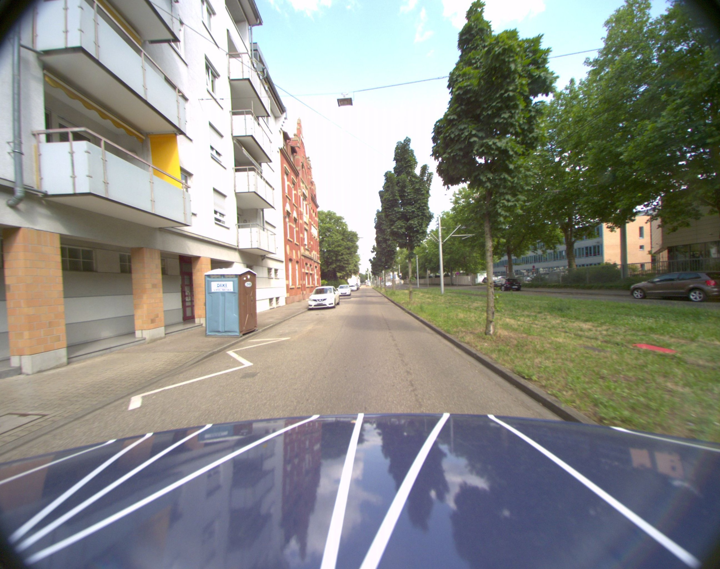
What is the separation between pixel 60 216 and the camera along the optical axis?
17.7ft

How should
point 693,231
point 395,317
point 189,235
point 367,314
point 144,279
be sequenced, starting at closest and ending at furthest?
point 144,279 < point 189,235 < point 395,317 < point 367,314 < point 693,231

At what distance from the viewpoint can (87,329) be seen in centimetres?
701

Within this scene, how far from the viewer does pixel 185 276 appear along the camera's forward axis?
11.2 metres

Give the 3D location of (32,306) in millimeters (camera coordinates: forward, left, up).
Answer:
(4886, 6362, -376)

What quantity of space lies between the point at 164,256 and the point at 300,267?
16417 mm

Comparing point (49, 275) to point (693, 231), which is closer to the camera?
point (49, 275)

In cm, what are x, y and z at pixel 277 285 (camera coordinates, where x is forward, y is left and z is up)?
(1822, 608, 14)

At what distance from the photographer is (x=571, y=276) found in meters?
25.4

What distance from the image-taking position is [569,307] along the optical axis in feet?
37.7

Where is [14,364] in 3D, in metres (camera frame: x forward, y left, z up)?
(5.51, 7.55, -1.69)

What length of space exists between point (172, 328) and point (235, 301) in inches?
164

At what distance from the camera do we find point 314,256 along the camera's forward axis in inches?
1259

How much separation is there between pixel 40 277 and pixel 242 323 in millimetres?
4263

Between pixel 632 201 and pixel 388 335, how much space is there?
16.9 meters

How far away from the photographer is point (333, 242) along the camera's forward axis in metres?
49.3

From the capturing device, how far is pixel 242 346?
770cm

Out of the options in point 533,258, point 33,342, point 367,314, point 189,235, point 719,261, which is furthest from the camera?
point 533,258

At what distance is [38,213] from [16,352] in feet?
8.92

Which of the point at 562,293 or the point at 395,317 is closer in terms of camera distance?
the point at 395,317

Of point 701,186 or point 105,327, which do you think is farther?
point 701,186

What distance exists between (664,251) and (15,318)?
4160 cm

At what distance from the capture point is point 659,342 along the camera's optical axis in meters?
5.44
